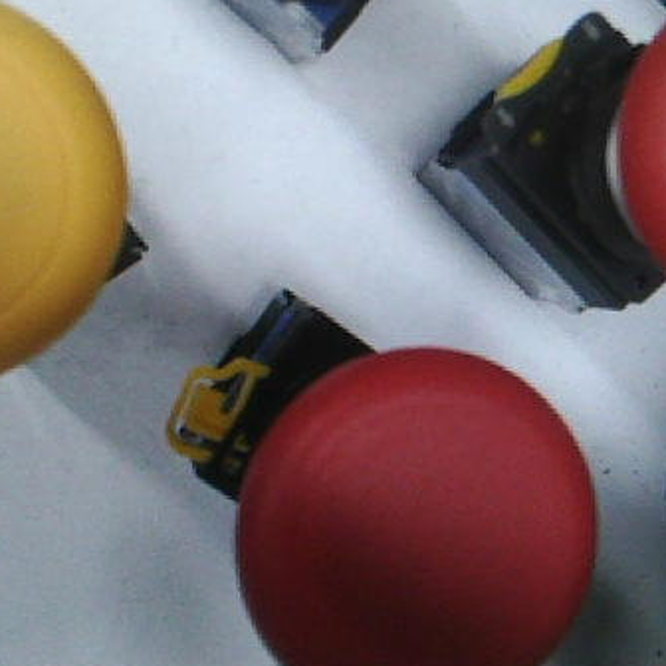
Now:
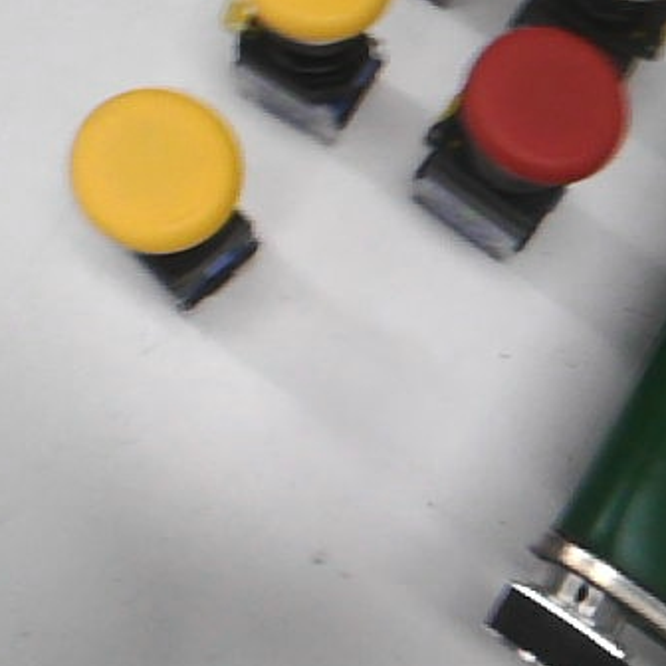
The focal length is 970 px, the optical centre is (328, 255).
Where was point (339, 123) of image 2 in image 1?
[325, 39]
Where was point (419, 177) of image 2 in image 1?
[449, 166]
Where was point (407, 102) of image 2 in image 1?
[442, 6]
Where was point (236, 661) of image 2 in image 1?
out of view
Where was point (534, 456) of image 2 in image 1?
hidden
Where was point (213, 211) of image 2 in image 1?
[43, 314]
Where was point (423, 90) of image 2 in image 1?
out of view
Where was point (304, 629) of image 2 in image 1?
out of view
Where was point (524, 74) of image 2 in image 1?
out of view
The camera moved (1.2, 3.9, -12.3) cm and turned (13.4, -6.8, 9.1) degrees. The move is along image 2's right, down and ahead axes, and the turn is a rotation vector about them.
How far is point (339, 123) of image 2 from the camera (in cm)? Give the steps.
Match in image 1: (325, 39)
Lens distortion: small
Without the rotation = (325, 39) rotated by (-13.4, 6.8, -9.1) degrees = (424, 262)
Shift in y = 262 - 123 = 139 px
Pixels from centre = 262 - 255 = 7 px
Depth = (focal length · move down - pixels from centre · move ahead) / shift = (970 · 3.9 - 7 · (-12.3)) / 139 = (3783 - (-86.1)) / 139 = 3869.1 / 139 = 27.8 cm
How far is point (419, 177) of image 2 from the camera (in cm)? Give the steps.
Match in image 1: (449, 166)
Lens distortion: small
Without the rotation = (449, 166) rotated by (-13.4, 6.8, -9.1) degrees = (571, 366)
Shift in y = 366 - 177 = 189 px
Pixels from centre = 366 - 255 = 111 px
Depth = (focal length · move down - pixels from centre · move ahead) / shift = (970 · 3.9 - 111 · (-12.3)) / 189 = (3783 - (-1365.3)) / 189 = 5148.3 / 189 = 27.2 cm
